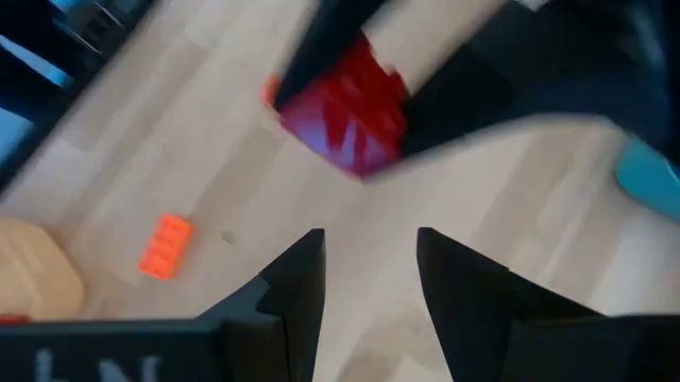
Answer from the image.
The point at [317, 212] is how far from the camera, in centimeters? Approx. 38.8 cm.
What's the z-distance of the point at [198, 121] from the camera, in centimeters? Approx. 40.4 cm.
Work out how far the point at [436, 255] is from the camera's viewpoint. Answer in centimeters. Approx. 9.0 cm.
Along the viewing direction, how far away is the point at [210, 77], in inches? Approx. 16.2 in.
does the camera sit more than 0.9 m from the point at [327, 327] No.
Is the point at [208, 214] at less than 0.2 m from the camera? No.
